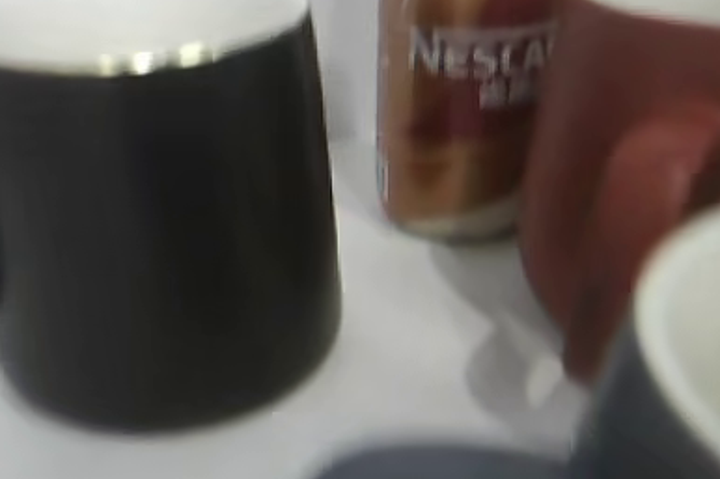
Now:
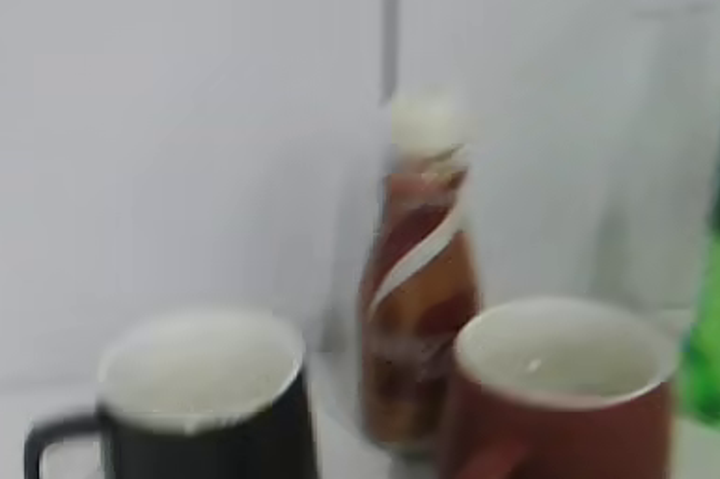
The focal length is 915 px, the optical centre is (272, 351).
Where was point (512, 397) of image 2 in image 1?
[699, 25]
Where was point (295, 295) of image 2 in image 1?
hidden
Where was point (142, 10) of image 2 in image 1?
out of view
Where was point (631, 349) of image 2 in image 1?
out of view
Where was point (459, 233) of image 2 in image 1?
out of view
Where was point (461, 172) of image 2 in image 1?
out of view
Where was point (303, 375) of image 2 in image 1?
[310, 28]
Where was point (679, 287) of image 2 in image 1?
out of view
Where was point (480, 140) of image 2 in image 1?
out of view
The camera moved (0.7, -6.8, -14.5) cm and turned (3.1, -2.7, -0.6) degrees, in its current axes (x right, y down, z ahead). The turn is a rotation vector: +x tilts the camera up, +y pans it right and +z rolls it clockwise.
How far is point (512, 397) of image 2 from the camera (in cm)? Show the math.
In image 1: (699, 25)
Lens distortion: small
Without the rotation = (699, 25) rotated by (-3.1, 2.7, 0.6) degrees = (748, 78)
Parallax in y = 78 - 397 = -319 px
Pixels from centre = 78 - 351 = -273 px
Depth = (focal length * move down - pixels from centre * move ahead) / parallax = (915 * (-6.8) - (-273) * (-14.5)) / (-319) = (-6222 - 3958.5) / (-319) = -10180.5 / (-319) = 31.9 cm
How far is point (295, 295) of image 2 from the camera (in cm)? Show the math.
In image 1: hidden, so can't triangulate
Depth ≈ 50.2 cm
